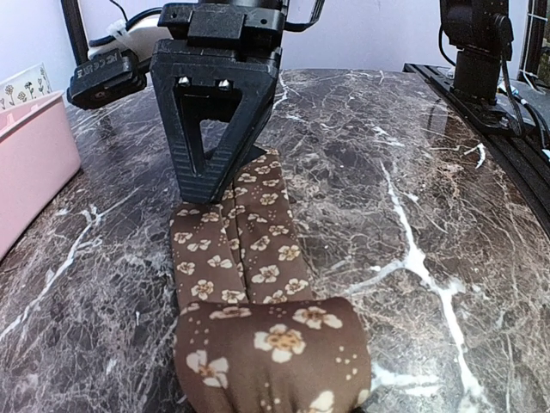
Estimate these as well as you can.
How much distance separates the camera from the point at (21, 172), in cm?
18.3 centimeters
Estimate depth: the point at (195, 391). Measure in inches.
2.4 inches
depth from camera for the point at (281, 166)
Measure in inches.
9.0 inches
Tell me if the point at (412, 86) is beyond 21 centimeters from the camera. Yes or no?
yes
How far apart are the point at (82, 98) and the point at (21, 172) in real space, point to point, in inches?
3.7 inches
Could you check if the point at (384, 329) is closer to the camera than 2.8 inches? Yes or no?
no
